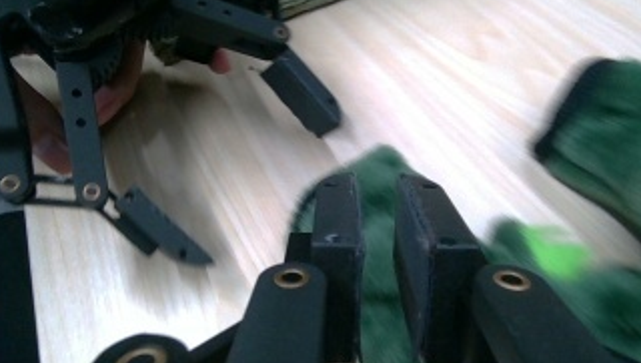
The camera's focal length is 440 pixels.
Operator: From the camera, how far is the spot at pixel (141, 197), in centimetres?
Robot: 16
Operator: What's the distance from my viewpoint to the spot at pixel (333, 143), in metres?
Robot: 0.21
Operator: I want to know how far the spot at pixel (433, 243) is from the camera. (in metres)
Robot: 0.07
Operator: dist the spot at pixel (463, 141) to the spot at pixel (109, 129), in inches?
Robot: 7
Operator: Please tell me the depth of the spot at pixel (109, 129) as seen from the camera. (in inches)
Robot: 9
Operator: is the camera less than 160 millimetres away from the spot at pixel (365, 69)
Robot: No.
